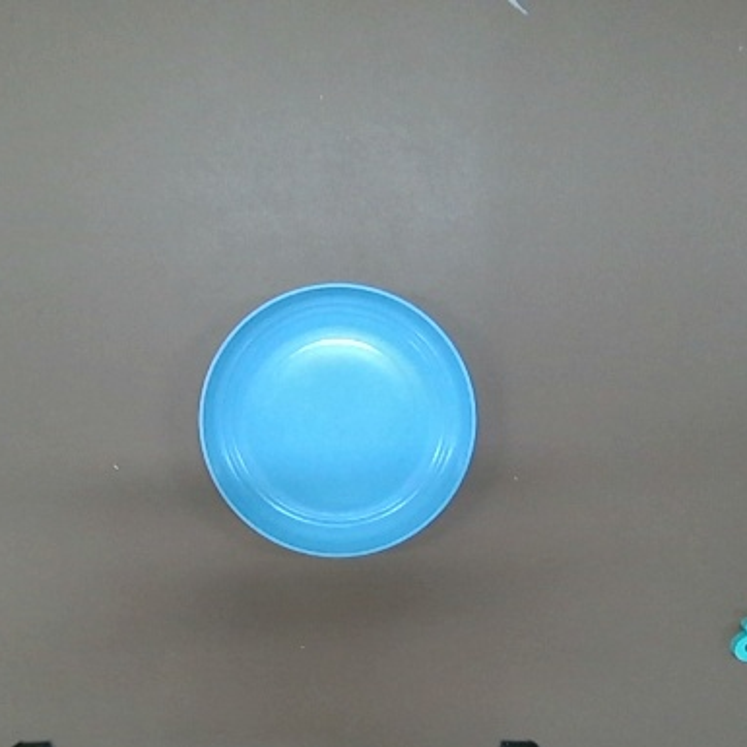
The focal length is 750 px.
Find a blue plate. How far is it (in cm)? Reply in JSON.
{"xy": [340, 396], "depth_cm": 55.2}
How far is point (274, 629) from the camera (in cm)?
59.6
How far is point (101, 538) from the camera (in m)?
0.581
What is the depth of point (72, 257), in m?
0.539
